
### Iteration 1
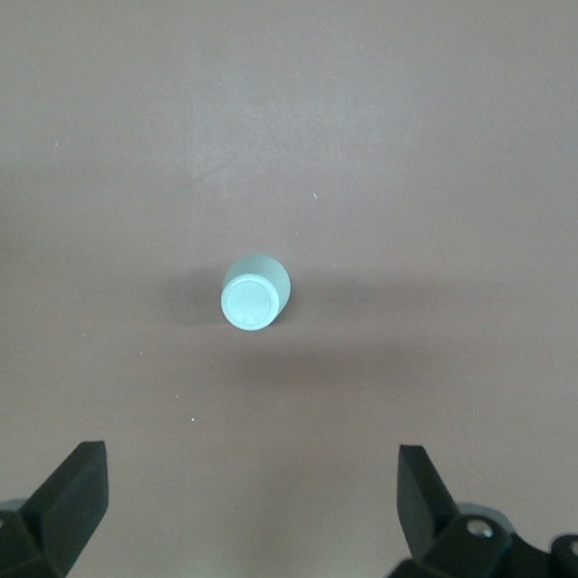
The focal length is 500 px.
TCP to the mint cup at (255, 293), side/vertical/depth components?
left by 20 mm, up by 8 mm, forward by 313 mm


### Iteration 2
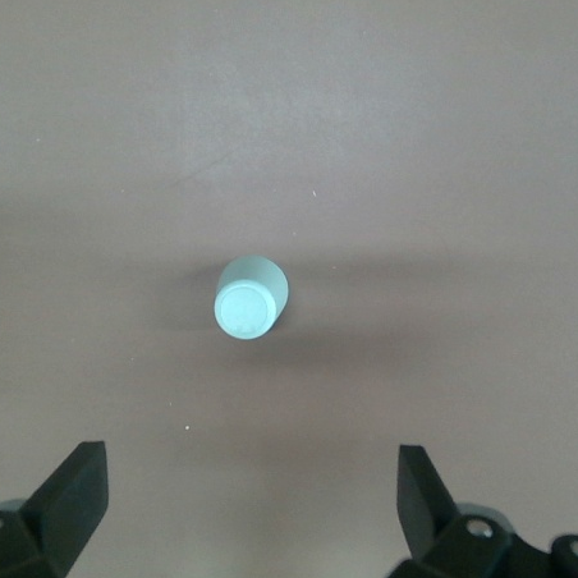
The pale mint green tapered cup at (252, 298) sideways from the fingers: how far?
left by 21 mm


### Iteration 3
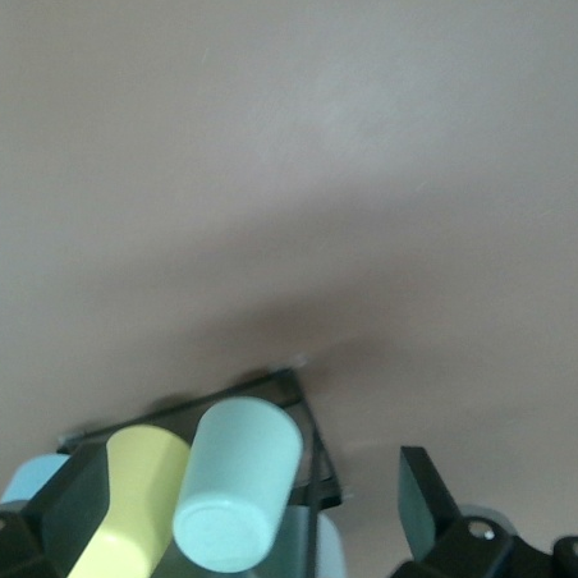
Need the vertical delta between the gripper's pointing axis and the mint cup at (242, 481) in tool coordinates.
down by 60 mm

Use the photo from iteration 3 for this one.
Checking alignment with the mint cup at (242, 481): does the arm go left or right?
left

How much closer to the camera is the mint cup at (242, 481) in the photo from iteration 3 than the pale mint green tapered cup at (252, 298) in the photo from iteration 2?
180 mm

